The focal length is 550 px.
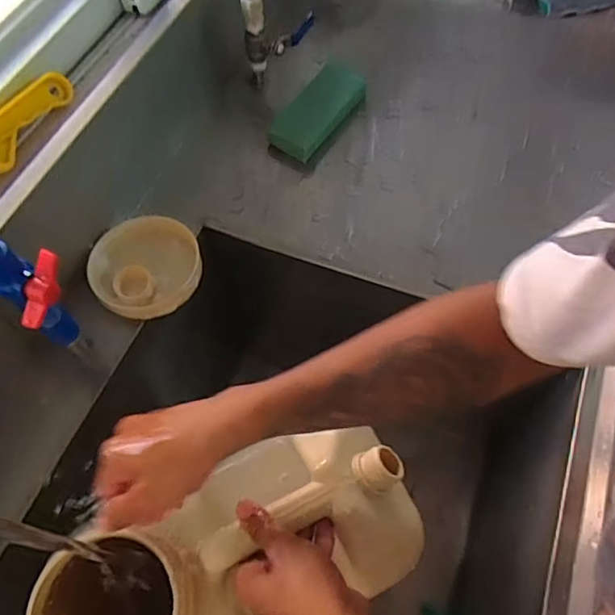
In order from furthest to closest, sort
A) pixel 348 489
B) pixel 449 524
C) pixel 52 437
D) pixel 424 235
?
pixel 449 524, pixel 424 235, pixel 52 437, pixel 348 489

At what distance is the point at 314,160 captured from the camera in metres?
0.732

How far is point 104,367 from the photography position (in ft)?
2.023

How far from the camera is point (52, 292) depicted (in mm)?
457

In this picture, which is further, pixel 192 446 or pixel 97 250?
pixel 97 250

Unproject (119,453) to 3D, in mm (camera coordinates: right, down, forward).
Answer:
(-135, 105, 392)

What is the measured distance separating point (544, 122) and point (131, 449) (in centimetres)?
92.4

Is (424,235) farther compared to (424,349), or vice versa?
(424,235)

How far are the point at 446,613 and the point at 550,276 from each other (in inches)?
26.48

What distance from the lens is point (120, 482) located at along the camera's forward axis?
40.0 centimetres

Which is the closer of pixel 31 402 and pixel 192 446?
pixel 192 446

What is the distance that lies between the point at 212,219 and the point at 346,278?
183 millimetres

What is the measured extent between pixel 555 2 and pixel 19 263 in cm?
88.0

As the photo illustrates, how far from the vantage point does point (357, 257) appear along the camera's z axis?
2.122 ft

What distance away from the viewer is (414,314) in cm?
39.9

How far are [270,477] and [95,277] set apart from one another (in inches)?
11.88

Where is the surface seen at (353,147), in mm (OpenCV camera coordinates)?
(61, -215, 732)

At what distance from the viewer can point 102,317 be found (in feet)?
2.029

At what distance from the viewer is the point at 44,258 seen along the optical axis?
453 millimetres

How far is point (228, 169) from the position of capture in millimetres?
735

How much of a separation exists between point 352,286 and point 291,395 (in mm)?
292

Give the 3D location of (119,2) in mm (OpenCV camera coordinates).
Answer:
(-228, -370, 663)

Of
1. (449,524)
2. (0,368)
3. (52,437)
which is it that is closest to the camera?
(0,368)
